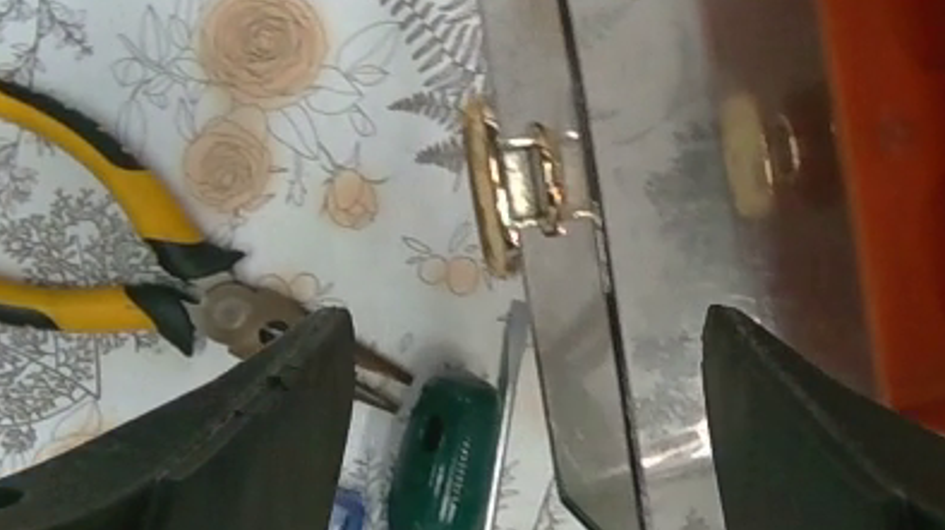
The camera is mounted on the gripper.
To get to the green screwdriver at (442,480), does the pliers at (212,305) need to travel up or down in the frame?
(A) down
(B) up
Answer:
A
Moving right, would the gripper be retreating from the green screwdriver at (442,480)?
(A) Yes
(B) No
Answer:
A
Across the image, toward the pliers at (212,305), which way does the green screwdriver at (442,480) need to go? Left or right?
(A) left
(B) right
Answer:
A
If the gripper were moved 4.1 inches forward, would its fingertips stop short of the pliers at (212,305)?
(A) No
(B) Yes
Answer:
A
